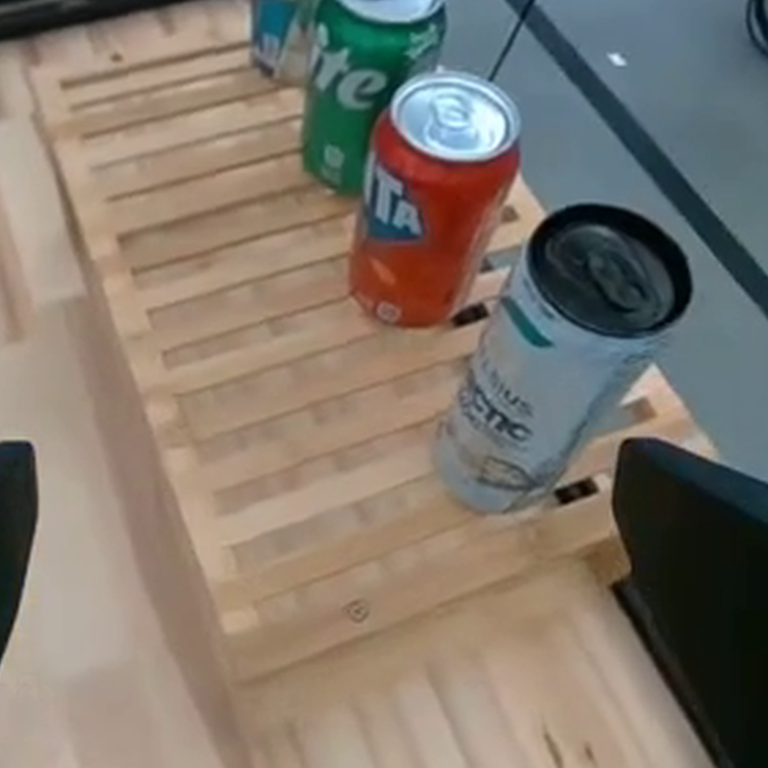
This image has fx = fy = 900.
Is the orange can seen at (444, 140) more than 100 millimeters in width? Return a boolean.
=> false
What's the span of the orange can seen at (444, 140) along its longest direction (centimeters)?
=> Probably 12.6 centimeters.
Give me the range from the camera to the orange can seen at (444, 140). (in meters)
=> Roughly 0.373 meters.
